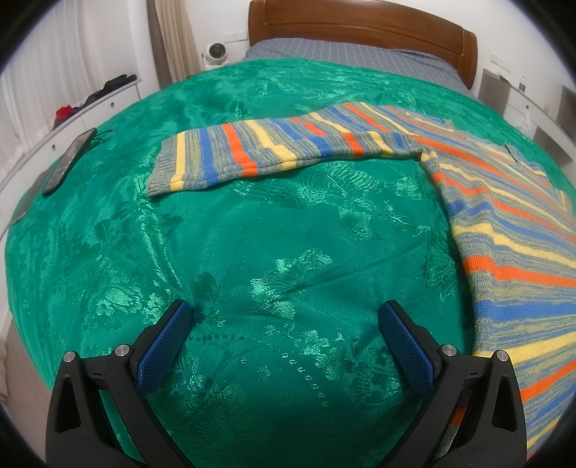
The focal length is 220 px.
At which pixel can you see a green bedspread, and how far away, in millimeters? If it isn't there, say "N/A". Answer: x=270, y=234, 117 millimeters
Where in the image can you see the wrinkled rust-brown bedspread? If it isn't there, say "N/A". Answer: N/A
